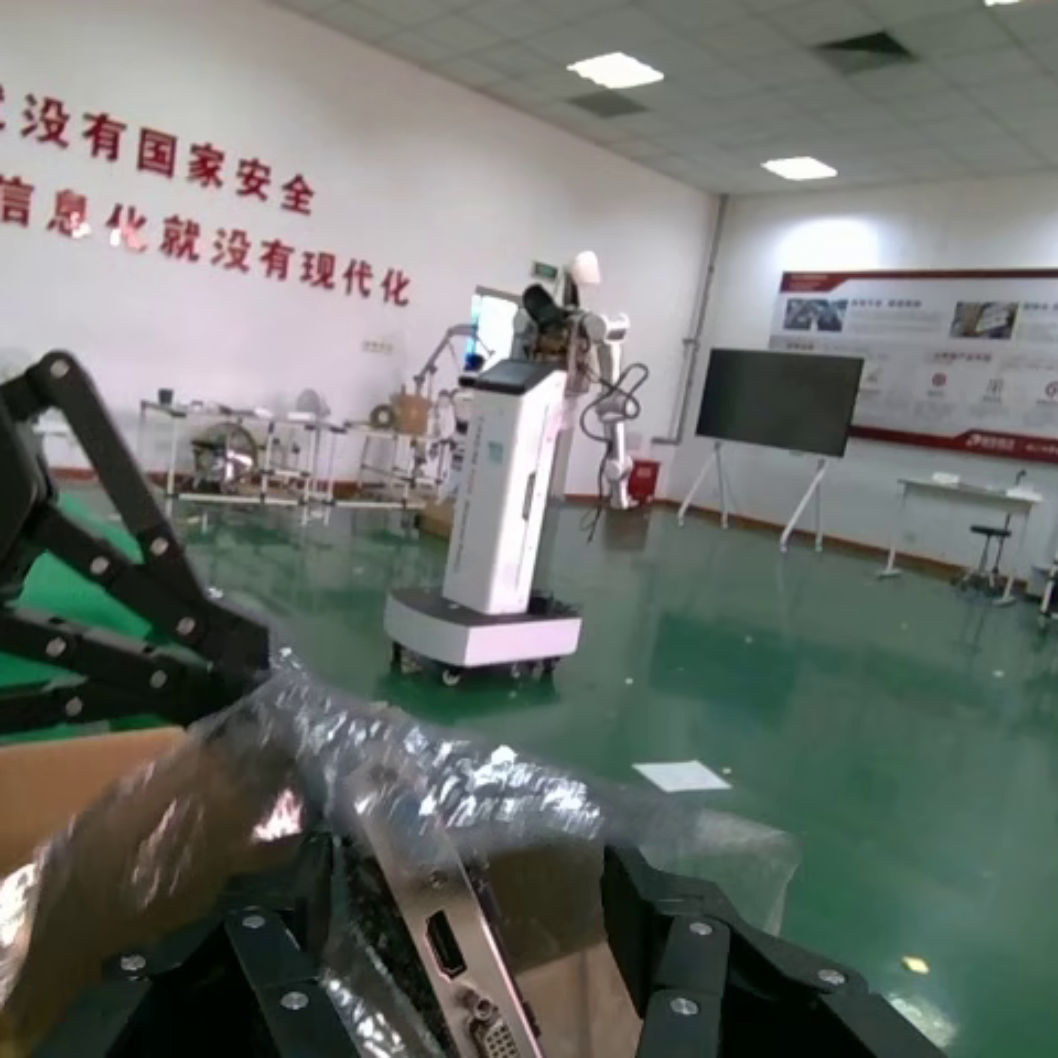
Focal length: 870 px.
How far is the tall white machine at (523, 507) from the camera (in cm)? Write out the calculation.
True size ~ 136.2 cm
Opposite edges: (466, 671), (593, 314)
Apparent size = sqrt((593 - 466)**2 + (671 - 314)**2) = 379 px
Distance = focal length * true size / apparent size = 870 * 136.2 / 379 = 312.6 cm
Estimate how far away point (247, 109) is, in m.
5.609
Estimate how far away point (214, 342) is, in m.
5.797
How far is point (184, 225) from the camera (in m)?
5.555
